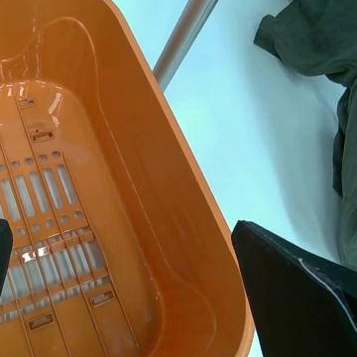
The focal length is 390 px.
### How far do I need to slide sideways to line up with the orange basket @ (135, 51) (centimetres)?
About 0.6 cm right, I think.

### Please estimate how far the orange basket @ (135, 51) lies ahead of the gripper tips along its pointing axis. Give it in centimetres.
It's 22.8 cm.

